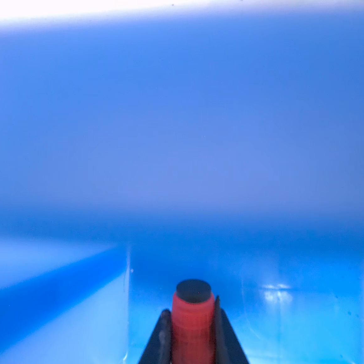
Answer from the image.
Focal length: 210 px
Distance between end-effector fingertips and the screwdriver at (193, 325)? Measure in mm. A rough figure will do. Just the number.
18
